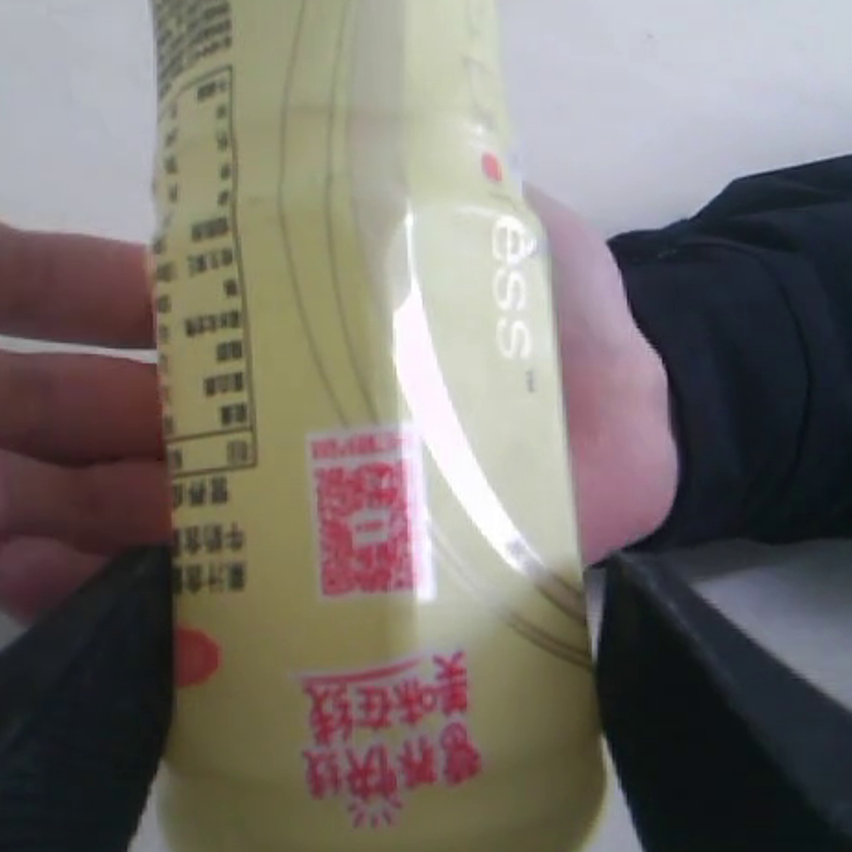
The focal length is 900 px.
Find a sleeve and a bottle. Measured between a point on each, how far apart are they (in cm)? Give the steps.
Sleeve: pixel (808, 310), depth ≈ 23.7 cm
Bottle: pixel (386, 664), depth ≈ 9.7 cm
Difference across the image ≈ 11.9 cm
Depth difference = 23.7 − 9.7 = 14.0 cm
Distance = √(difference across the image² + depth difference²) = √(11.9² + 14.0²) = 18.4 cm
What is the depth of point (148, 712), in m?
0.11
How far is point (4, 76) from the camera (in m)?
0.27
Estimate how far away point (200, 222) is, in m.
0.11
